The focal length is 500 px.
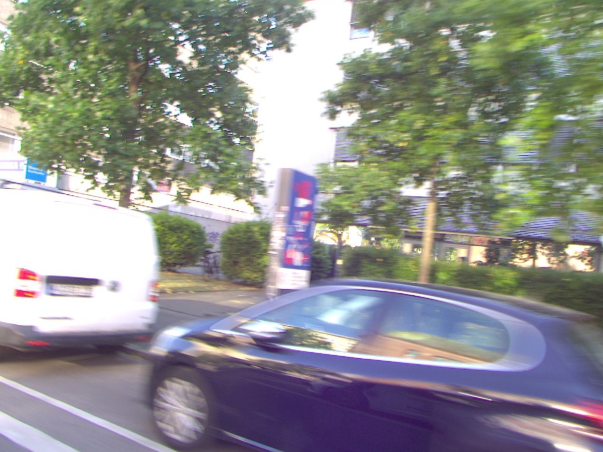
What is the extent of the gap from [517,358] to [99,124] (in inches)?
421

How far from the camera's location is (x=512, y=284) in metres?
12.0

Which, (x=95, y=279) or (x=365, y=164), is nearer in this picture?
(x=95, y=279)

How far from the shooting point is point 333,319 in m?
4.72

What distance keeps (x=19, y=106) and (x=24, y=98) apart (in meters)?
0.24

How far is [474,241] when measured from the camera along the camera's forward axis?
19169mm

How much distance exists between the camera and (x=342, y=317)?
15.4 feet

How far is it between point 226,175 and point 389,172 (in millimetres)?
4357

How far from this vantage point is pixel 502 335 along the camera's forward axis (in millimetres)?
2746

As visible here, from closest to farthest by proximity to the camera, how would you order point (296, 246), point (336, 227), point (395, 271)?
point (296, 246), point (336, 227), point (395, 271)

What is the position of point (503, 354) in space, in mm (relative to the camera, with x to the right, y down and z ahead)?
(1060, 647, 2507)

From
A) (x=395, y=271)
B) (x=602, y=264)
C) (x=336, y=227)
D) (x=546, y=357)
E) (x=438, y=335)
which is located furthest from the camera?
(x=602, y=264)

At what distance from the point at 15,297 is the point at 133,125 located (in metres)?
9.10

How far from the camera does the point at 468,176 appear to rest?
12131mm

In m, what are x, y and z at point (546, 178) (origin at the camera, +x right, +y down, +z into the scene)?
(4.56, -0.85, 9.10)

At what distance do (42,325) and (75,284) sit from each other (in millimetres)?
527

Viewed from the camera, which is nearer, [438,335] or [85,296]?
[438,335]

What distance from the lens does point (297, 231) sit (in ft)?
33.4

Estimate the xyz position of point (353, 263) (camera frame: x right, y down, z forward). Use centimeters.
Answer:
(155, 105, 1446)

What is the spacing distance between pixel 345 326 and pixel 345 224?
7.86 meters

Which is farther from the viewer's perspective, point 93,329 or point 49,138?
point 49,138

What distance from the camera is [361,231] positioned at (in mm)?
21362

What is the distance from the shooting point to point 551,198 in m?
8.42
